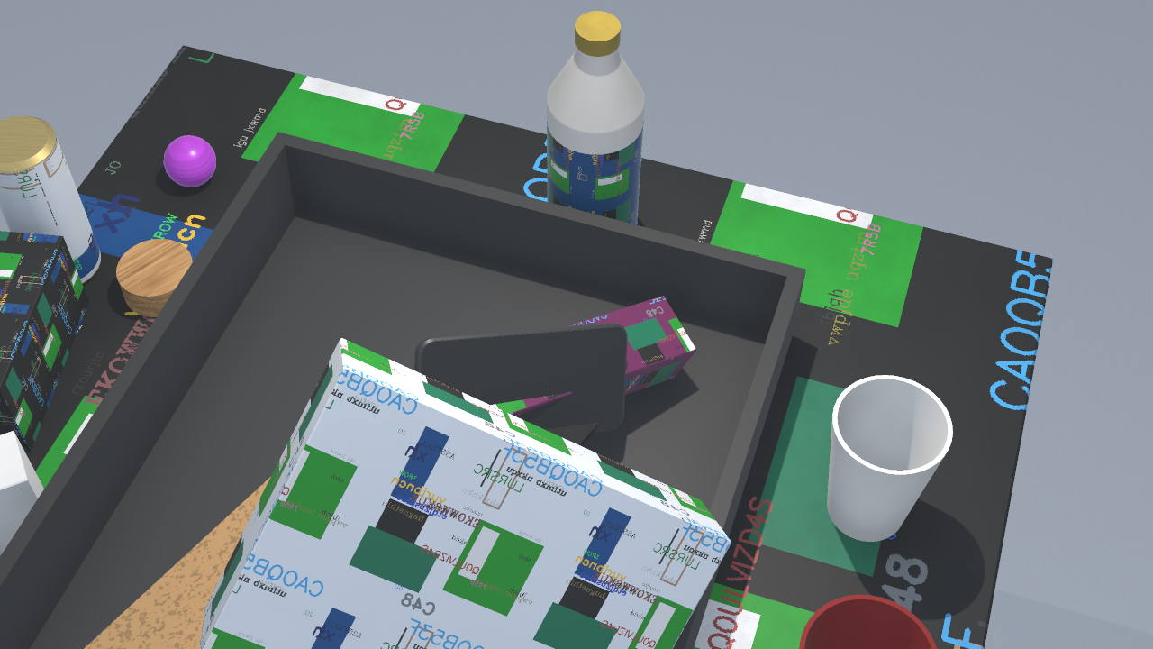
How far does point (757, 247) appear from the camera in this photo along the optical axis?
1.130m

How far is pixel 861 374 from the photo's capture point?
105.8cm

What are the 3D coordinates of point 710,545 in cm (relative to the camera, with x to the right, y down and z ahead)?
(7.1, 11.7, 78.3)

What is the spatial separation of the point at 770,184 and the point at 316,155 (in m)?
1.039

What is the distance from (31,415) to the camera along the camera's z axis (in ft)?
3.299

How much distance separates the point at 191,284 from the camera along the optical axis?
1006mm

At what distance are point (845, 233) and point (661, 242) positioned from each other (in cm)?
18.3

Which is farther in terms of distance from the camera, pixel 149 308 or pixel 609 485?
pixel 149 308

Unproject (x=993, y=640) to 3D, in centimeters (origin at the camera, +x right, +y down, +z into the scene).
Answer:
(45.2, 34.2, 160.7)

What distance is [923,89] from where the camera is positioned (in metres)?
2.133

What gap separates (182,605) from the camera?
86.4 centimetres

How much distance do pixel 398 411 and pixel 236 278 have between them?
0.376 metres

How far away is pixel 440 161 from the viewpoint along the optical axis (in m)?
1.182

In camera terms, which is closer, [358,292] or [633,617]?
[633,617]

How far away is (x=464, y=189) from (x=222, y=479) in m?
0.263

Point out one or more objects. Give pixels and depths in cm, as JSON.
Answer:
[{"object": "ball", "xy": [189, 160], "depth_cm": 113.3}, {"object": "phone", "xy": [537, 370], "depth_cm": 94.7}]

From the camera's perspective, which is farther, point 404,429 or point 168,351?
point 168,351

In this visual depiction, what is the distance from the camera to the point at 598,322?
39.41 inches
